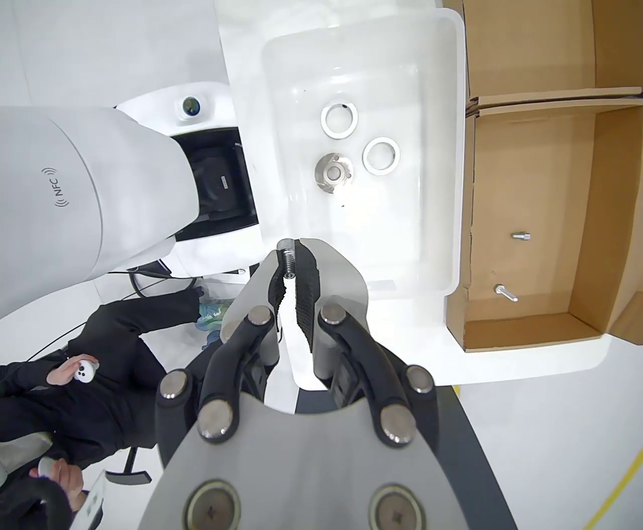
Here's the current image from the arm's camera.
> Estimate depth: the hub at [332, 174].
0.335 meters.
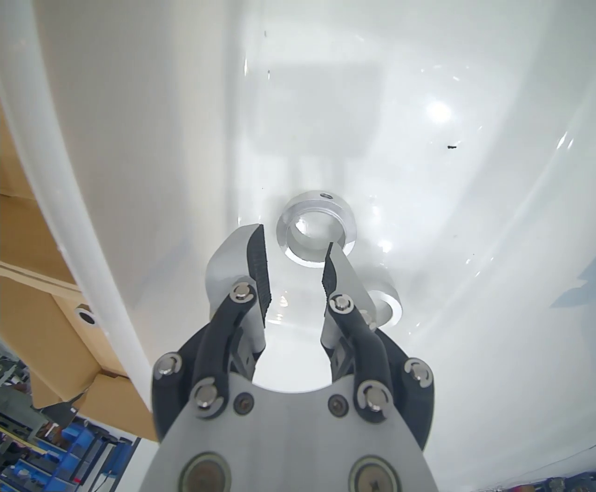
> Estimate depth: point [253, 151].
0.129 meters.
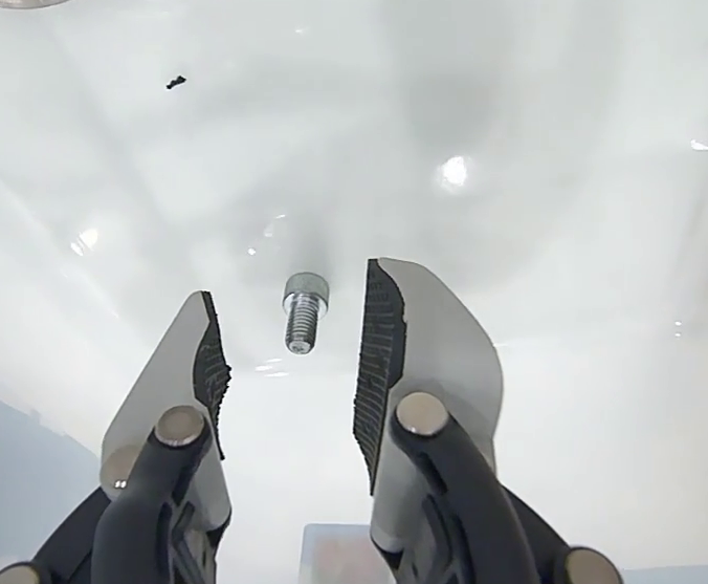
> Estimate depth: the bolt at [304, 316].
0.134 meters.
